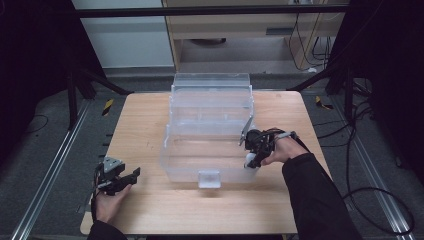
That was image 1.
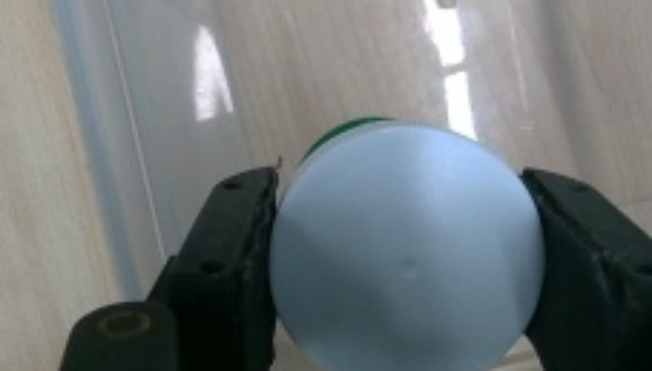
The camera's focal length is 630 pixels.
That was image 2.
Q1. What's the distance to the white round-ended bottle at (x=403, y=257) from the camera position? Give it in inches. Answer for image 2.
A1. The white round-ended bottle at (x=403, y=257) sits about 3.4 inches away.

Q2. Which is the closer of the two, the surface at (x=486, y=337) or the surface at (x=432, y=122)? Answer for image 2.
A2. The surface at (x=486, y=337) is closest.

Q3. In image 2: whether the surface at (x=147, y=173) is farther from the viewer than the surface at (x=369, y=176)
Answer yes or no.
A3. yes

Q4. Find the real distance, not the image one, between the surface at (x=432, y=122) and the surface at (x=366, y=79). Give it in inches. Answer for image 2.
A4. Looks like 0.9 inches.

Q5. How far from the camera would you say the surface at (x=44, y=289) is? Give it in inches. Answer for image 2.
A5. Depth: 7.7 inches.

